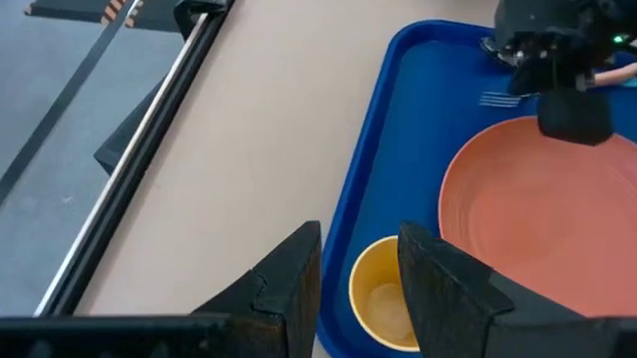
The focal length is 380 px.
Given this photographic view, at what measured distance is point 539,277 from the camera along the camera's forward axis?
369 mm

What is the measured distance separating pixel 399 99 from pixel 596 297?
30.0 cm

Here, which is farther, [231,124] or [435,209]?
[231,124]

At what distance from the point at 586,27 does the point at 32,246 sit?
1701 mm

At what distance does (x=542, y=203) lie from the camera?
0.398m

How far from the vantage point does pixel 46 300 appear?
41.0cm

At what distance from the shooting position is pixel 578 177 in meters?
0.393

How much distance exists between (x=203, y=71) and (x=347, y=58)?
0.691ft

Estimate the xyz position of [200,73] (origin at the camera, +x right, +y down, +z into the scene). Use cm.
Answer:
(-17.0, -15.3, 55.1)

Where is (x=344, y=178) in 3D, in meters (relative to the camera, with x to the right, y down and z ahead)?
(0.031, -0.001, 0.450)

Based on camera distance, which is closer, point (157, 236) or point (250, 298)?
point (250, 298)

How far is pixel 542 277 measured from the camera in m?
0.369

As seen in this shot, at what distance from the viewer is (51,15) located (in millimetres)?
2000

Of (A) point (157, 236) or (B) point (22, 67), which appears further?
(B) point (22, 67)

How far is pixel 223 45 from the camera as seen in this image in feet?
1.879

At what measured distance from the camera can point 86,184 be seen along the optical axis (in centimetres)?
149.3

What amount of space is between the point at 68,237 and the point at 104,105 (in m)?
0.613

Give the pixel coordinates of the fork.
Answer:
(499, 99)
